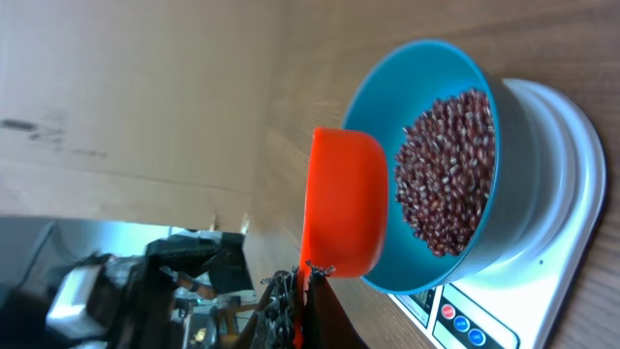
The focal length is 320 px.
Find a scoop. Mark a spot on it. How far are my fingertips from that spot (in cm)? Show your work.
Where the fingertips would meet: at (306, 288), depth ≈ 9.5 cm
Scoop: at (344, 205), depth ≈ 11.4 cm
Ahead = object depth - fingertip depth = 11.4 - 9.5 = 1.9 cm
Right of the fingertips ≈ 1.4 cm
Down from the fingertips ≈ -2.3 cm
Total distance = √(ahead² + right² + down²) = √(1.9² + 1.4² + (-2.3)²) = 3.3 cm
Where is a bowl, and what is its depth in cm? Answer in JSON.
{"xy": [387, 97], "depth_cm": 26.4}
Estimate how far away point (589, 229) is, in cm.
18.1
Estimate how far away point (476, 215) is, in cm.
20.4
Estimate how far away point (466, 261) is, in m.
0.153
